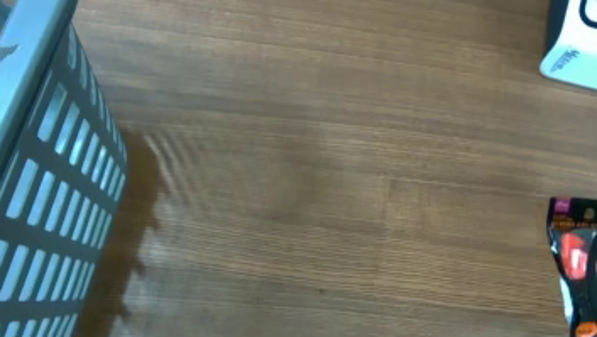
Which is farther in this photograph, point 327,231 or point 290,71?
point 290,71

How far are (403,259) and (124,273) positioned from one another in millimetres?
227

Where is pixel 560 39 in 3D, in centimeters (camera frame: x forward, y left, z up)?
(46.3, -23.0, 11.4)

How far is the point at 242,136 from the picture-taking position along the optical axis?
48.5 cm

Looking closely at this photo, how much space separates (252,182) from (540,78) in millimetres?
290

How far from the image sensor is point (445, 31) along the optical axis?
0.518 meters

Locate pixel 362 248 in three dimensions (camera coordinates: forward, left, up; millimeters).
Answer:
(463, -55, -68)

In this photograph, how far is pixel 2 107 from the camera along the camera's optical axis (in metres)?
0.191

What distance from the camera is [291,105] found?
494mm

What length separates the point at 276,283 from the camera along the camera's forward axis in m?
0.454

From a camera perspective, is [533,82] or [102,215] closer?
[102,215]

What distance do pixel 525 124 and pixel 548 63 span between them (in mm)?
61

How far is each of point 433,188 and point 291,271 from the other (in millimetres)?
144

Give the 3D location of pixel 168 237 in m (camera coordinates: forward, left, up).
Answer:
(0.461, 0.104, -0.057)

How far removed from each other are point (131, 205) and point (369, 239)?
7.78 inches

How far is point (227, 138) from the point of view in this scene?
484 mm

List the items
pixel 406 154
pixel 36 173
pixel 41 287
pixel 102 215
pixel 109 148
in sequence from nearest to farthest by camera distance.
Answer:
pixel 36 173 < pixel 41 287 < pixel 109 148 < pixel 102 215 < pixel 406 154

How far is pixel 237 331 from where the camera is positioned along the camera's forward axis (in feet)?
1.455

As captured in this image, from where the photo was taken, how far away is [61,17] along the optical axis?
0.202 m

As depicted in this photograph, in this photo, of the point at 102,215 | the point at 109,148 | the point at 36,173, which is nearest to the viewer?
the point at 36,173

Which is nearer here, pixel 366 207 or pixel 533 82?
pixel 366 207

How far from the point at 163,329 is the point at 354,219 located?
0.177m

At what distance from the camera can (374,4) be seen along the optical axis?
1.712 ft
